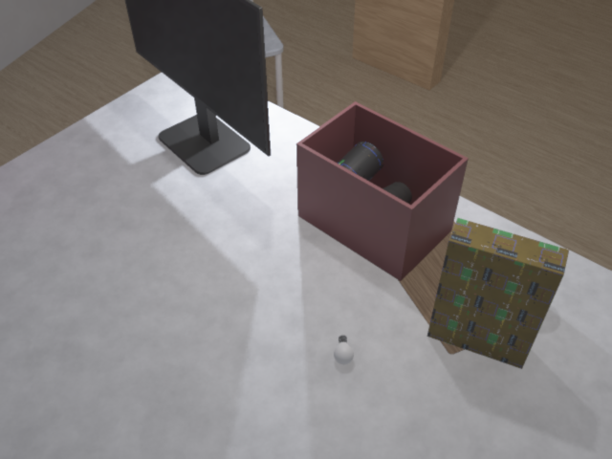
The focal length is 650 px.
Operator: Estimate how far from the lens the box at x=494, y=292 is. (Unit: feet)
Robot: 3.7 feet
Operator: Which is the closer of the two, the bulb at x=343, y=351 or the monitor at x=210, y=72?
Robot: The bulb
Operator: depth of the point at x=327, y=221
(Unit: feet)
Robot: 4.8 feet
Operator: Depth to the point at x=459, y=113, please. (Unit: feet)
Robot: 10.5 feet
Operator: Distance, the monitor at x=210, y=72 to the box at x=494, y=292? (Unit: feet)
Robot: 2.6 feet
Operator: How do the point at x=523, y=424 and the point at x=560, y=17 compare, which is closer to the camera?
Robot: The point at x=523, y=424
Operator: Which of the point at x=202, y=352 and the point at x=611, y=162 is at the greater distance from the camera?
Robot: The point at x=611, y=162
